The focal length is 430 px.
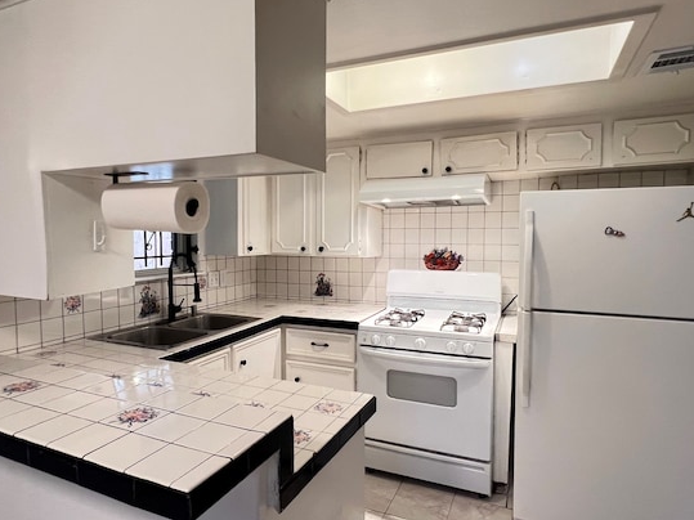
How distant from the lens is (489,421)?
2327 millimetres

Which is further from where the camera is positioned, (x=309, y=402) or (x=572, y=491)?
(x=572, y=491)

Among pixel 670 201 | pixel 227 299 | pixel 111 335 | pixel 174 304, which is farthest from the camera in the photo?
pixel 227 299

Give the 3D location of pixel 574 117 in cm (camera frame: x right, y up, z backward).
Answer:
(129, 81, -247)

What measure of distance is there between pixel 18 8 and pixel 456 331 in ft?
7.27

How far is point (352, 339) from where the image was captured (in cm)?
267

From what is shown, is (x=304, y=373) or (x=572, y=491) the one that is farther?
(x=304, y=373)

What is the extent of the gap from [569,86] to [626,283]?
0.91 metres

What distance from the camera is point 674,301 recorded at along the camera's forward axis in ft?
6.09

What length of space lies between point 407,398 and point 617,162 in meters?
1.75

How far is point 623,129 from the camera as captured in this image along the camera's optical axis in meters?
2.39

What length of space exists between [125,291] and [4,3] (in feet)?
5.02

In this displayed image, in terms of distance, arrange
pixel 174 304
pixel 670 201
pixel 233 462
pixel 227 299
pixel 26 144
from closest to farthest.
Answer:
1. pixel 233 462
2. pixel 26 144
3. pixel 670 201
4. pixel 174 304
5. pixel 227 299

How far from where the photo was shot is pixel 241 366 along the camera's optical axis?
2427 mm

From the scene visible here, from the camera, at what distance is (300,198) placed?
10.2 feet

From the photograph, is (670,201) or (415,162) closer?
(670,201)

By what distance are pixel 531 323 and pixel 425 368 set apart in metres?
0.64

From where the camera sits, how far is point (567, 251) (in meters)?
2.00

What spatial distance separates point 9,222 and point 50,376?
0.45 metres

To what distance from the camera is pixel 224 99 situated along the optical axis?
2.92 feet

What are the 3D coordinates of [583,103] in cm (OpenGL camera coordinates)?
(122, 81, -224)

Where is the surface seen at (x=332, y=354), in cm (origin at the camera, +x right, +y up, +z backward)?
(-9, -60, -273)

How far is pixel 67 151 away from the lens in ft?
3.55
